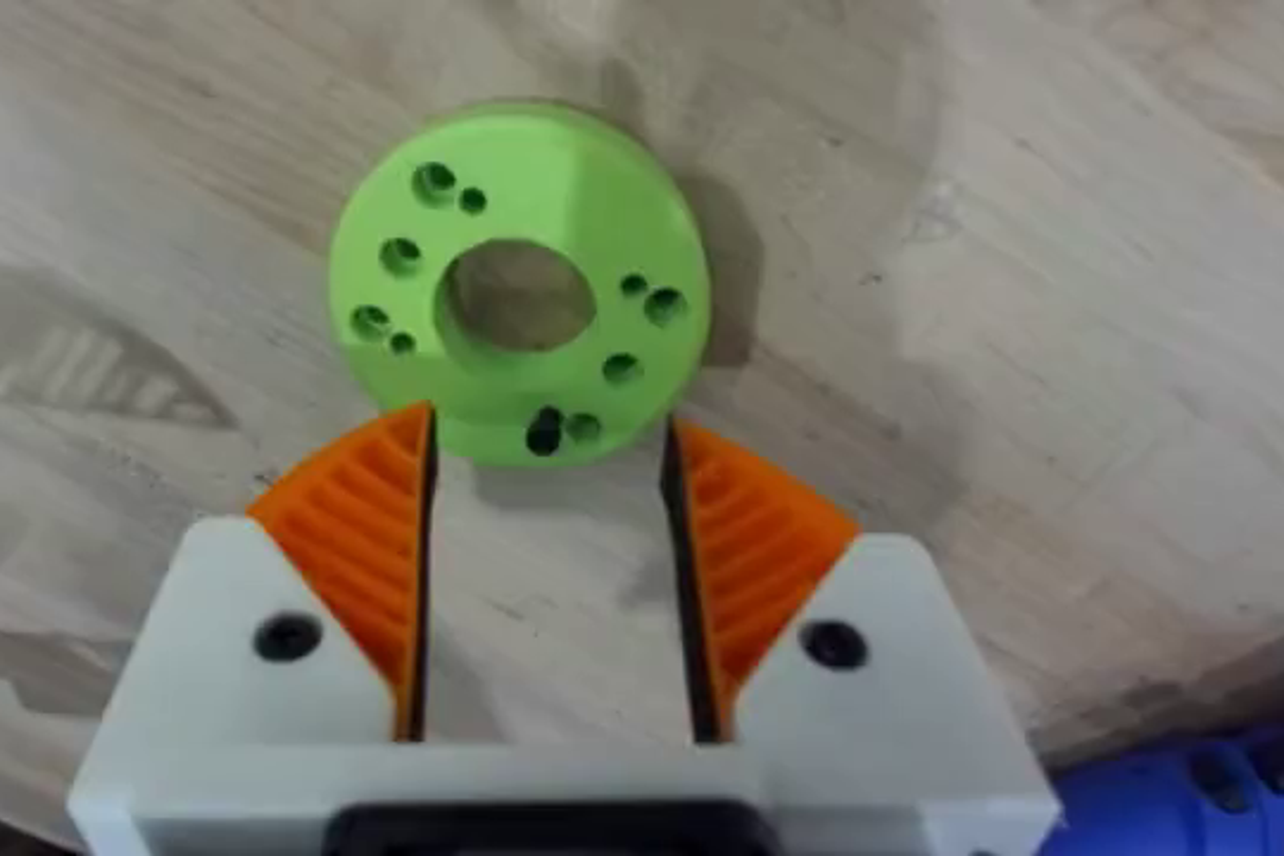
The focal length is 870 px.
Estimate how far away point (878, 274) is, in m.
0.206
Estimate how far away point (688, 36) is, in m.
0.184
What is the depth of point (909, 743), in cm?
10.3
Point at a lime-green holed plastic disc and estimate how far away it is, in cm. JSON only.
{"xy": [517, 174], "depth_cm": 18.2}
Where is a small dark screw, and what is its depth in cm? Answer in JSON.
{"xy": [833, 643], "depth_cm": 11.7}
